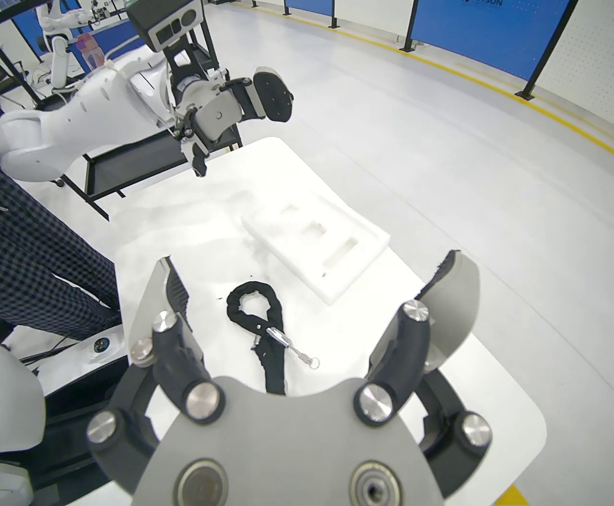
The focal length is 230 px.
Q1. I need to know: is pixel (194, 318) nearer the camera than pixel (235, 53) is?
A1. Yes

Q2. Need to know if pixel (135, 196) is further from the camera than pixel (454, 90).
A2. No

Q3. From where this photo was taken, how far away is pixel (88, 141)? [cm]
A3. 39

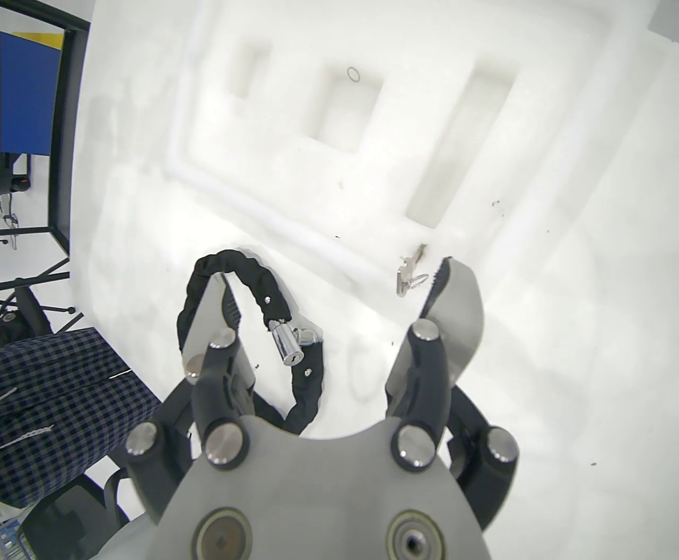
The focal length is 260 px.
Q4. I need to know: is pixel (79, 407) nearer the camera than pixel (300, 426) is?
A4. No

Q5. Need to know if pixel (365, 410) is further from the camera than pixel (374, 127).
A5. Yes

Q6. From where this photo was taken, how far away is pixel (232, 246)? [cm]
A6. 29

